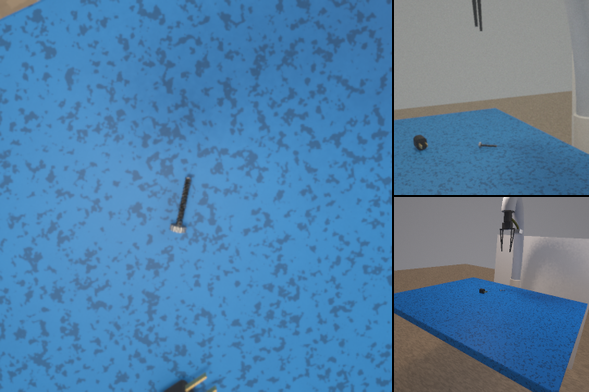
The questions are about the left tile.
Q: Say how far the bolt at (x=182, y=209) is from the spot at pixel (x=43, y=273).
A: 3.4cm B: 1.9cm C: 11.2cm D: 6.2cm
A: C: 11.2cm
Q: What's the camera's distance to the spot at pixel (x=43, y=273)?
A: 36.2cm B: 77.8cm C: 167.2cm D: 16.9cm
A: A: 36.2cm
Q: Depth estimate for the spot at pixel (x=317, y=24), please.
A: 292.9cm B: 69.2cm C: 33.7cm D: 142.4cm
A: C: 33.7cm
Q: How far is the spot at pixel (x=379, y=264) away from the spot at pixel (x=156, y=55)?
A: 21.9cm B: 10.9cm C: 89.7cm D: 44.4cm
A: A: 21.9cm
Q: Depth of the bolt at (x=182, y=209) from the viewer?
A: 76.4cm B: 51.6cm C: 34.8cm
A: C: 34.8cm
